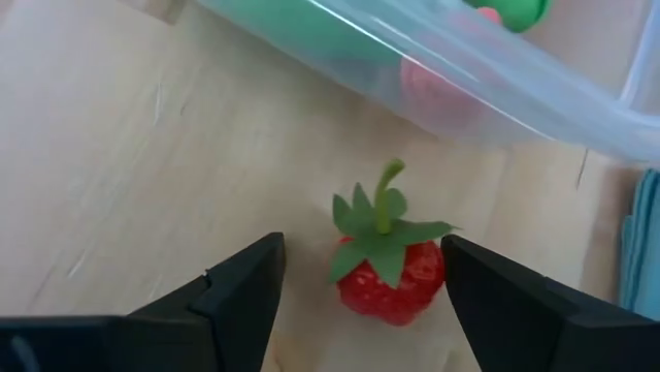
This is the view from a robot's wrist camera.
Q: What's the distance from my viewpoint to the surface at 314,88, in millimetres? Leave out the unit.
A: 123
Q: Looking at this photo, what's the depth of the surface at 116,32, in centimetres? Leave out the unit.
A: 11.3
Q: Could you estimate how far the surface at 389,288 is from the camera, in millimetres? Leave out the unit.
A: 96
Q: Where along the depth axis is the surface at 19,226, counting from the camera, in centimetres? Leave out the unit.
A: 10.0
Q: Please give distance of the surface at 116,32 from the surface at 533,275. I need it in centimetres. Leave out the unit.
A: 14.5
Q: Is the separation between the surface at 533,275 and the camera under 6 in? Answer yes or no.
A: Yes
